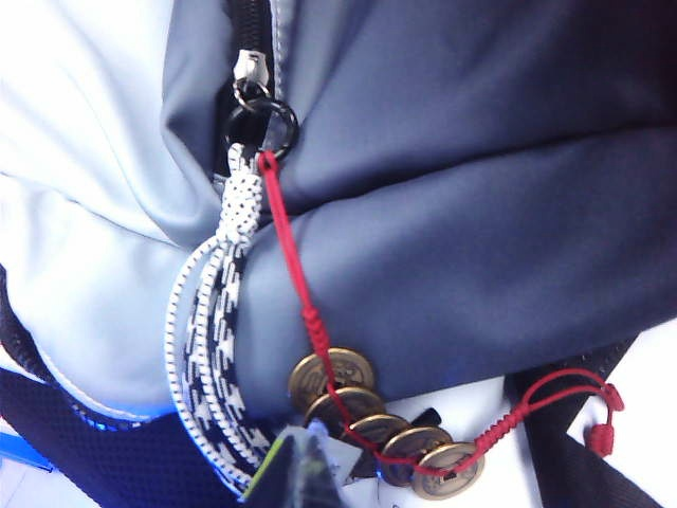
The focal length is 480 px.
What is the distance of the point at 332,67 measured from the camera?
0.142m

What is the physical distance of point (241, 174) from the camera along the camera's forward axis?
0.138 meters

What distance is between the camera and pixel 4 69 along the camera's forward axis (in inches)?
7.57

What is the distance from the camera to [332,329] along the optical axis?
13.0cm

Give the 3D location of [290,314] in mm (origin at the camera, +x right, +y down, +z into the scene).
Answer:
(-15, 17, 130)

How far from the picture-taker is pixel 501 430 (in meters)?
0.140

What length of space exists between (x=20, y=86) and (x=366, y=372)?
0.577 ft

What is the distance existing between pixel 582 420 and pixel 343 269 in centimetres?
9.0

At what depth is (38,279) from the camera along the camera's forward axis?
0.155 meters

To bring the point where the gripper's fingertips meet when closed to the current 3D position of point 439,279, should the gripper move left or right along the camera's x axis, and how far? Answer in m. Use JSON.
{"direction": "right", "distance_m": 0.034}

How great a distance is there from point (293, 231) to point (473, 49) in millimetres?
66

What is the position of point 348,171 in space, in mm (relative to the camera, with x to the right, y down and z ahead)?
(1, -22, 131)

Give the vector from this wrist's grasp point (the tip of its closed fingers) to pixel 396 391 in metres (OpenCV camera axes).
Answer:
(0.023, 0.001, 0.038)

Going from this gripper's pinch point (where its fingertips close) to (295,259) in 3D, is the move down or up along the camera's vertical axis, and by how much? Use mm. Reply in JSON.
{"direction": "up", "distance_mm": 35}

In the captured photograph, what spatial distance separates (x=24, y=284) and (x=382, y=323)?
0.381 feet

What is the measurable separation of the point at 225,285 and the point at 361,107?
6.1 centimetres

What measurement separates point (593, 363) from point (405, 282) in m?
0.071

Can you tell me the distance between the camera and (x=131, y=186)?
158mm

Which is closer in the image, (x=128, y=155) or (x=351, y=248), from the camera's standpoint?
(x=351, y=248)

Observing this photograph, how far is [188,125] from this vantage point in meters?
0.153

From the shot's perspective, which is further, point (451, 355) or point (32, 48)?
point (32, 48)

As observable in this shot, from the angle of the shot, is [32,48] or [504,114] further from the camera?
[32,48]

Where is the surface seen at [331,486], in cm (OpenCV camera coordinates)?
(-0.2, 3.9, 8.1)

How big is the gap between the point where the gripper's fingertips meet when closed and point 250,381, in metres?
0.041

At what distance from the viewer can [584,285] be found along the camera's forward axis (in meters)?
0.125
